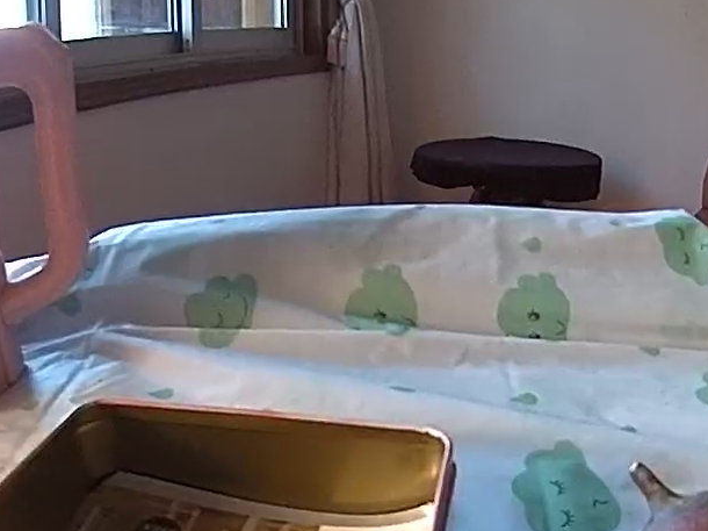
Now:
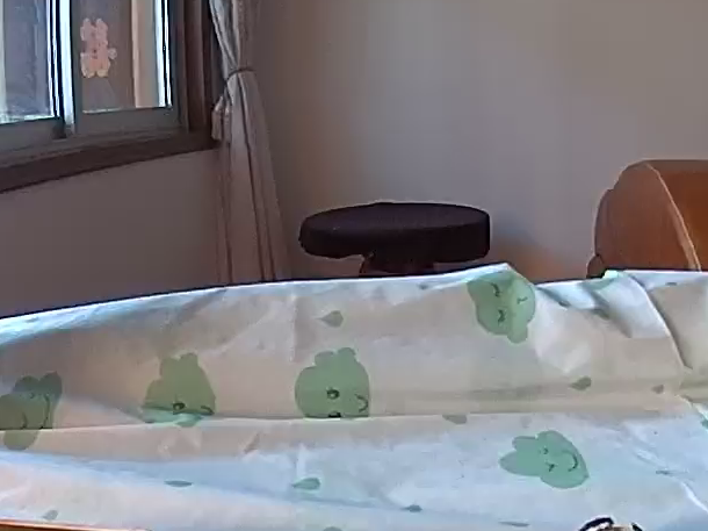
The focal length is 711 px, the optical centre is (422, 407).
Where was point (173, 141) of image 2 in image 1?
[288, 62]
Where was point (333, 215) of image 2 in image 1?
[447, 146]
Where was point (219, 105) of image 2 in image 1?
[335, 29]
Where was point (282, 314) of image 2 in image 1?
[483, 235]
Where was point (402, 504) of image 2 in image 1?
[618, 425]
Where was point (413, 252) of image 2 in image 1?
[526, 188]
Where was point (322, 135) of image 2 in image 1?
[435, 66]
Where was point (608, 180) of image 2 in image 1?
out of view
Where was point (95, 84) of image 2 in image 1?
[209, 2]
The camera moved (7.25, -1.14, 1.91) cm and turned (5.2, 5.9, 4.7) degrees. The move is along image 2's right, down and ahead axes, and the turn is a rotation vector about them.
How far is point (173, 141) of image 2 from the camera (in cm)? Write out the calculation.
Same point in image 1: (288, 62)
Lens distortion: too large to triangulate
Depth ≈ 198.8 cm
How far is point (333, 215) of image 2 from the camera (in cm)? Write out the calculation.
Same point in image 1: (447, 146)
Lens distortion: too large to triangulate
Depth ≈ 224.8 cm
